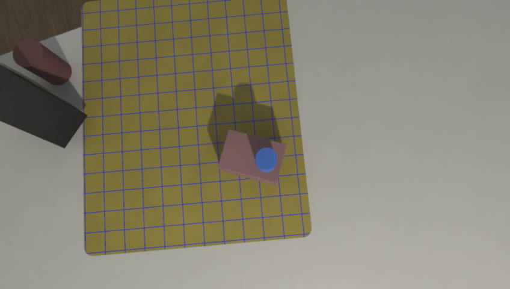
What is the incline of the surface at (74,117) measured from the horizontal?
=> ~66 degrees
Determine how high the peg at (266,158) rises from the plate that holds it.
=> ~1.3 inches
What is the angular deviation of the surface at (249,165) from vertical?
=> ~90 degrees
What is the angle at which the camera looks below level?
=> ~81 degrees
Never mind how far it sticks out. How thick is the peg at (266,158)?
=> ~0.9 inches
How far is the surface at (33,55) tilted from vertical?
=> ~90 degrees
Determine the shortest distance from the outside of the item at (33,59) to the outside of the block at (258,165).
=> ~8.9 inches
